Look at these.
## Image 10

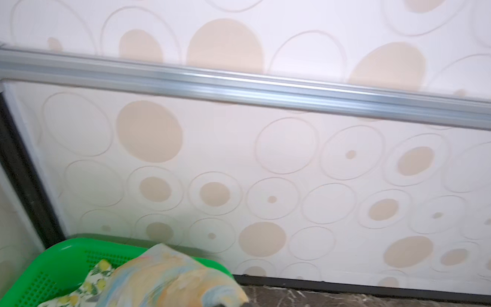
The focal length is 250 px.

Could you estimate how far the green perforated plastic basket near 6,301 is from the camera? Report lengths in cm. Roughly 36.1 cm
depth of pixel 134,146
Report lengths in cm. Roughly 40.8 cm
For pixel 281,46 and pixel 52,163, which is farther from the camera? Pixel 52,163
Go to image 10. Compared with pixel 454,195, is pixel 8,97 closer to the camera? Yes
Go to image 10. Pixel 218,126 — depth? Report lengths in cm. Roughly 39.5 cm
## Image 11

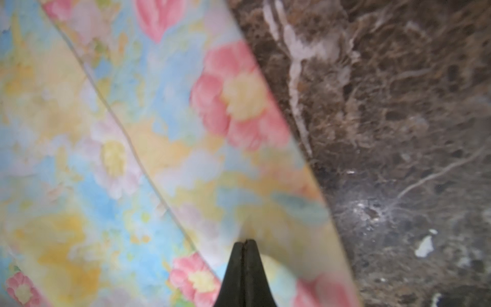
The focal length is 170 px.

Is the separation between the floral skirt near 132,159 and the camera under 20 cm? Yes
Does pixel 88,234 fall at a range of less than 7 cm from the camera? No
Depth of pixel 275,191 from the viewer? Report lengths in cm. Roughly 9.6 cm
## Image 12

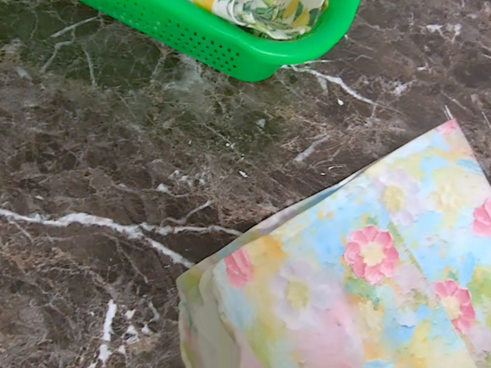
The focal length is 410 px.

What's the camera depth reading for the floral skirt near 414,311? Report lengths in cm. Roughly 34.4 cm
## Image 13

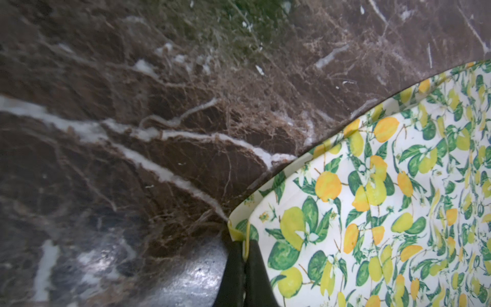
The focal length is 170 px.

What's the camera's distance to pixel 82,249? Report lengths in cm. Roughly 8.4 cm
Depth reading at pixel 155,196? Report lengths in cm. Roughly 9.5 cm
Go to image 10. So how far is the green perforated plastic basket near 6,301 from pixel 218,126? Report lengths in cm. Roughly 42.2 cm
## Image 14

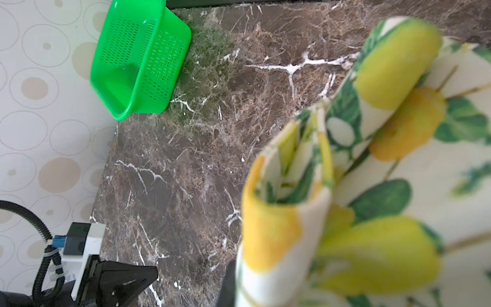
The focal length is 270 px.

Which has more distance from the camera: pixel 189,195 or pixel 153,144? Pixel 153,144
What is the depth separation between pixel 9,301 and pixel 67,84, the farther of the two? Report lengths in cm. Roughly 40.7 cm
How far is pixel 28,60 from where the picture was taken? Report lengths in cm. Roughly 69.7 cm
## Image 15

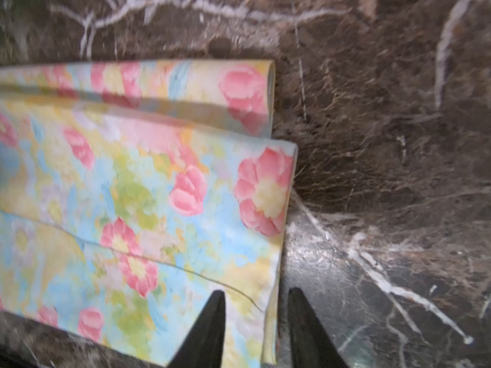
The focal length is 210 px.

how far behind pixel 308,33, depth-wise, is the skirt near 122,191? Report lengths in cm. Roughly 5.6 cm
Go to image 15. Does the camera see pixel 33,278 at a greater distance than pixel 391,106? Yes
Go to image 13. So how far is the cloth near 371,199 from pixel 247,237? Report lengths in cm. Roughly 12.6 cm
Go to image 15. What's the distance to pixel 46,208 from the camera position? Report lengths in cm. Roughly 21.3 cm
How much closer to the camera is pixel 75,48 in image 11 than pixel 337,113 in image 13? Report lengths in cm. 4.6 cm
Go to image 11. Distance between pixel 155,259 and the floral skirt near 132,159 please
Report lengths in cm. Roughly 6.7 cm
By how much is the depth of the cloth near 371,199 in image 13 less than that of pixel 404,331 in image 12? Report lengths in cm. 18.2 cm
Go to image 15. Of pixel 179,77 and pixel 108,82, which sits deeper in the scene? Pixel 108,82
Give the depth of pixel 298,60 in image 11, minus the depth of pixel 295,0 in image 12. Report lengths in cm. -26.8 cm
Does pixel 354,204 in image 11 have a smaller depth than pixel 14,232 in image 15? Yes
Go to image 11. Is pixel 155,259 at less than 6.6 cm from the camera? No
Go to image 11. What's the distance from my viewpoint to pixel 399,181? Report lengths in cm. Roughly 8.0 cm
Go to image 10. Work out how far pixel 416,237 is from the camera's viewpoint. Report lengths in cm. Roughly 54.3 cm
